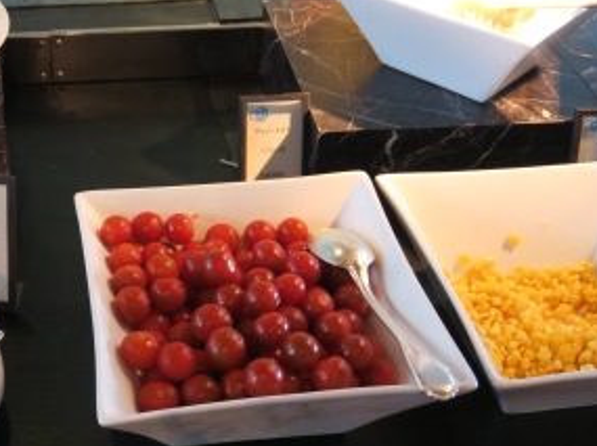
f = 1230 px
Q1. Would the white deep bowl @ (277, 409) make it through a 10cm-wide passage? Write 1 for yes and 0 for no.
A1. 0

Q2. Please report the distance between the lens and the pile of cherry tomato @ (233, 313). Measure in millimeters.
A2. The pile of cherry tomato @ (233, 313) sits about 869mm away.

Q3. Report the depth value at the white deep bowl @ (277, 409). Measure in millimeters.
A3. The depth is 793mm.

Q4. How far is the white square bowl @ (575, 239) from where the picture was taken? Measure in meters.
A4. I'd say 0.994m.

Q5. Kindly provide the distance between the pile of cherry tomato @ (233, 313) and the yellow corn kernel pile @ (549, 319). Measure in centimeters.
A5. About 24.8cm apart.

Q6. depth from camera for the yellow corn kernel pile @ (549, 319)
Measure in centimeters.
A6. I'd say 92.3cm.

